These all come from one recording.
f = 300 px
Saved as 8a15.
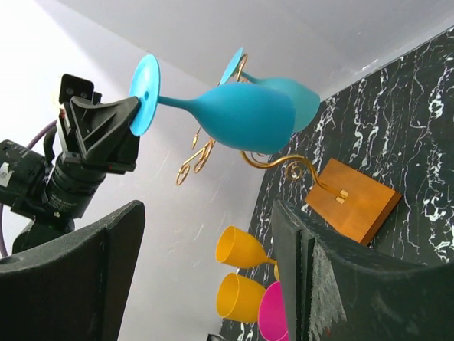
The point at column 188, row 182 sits 93 cm from the camera.
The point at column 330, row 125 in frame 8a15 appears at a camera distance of 80 cm.
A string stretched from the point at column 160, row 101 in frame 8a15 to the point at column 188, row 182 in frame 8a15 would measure 66 cm.
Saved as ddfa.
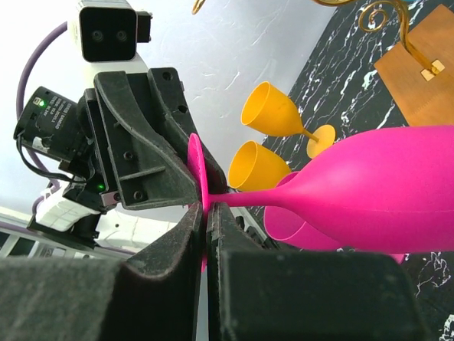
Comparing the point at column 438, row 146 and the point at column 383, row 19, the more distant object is the point at column 383, row 19.
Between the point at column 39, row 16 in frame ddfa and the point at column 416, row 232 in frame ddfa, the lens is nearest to the point at column 416, row 232 in frame ddfa.
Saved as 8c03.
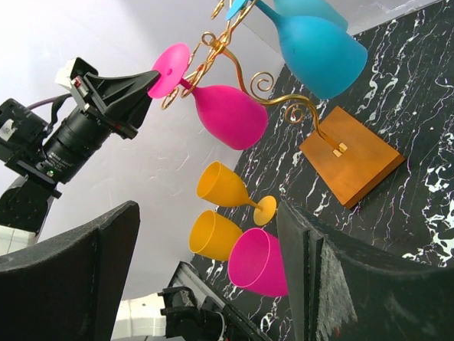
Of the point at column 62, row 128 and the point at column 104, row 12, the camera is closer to the point at column 62, row 128.
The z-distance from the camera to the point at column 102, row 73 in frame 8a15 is 89 cm.
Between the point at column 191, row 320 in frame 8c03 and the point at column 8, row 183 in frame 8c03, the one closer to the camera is the point at column 191, row 320 in frame 8c03.
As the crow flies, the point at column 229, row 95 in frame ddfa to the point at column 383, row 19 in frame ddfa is 37 cm.
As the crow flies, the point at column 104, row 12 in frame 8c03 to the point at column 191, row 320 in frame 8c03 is 75 cm.
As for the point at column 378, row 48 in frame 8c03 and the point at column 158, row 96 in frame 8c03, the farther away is the point at column 378, row 48 in frame 8c03.
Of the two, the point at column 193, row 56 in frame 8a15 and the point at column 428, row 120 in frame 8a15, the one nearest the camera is the point at column 428, row 120 in frame 8a15.
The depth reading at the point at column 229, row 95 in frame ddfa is 79 cm.
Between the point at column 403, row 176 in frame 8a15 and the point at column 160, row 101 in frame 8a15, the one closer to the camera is the point at column 160, row 101 in frame 8a15.
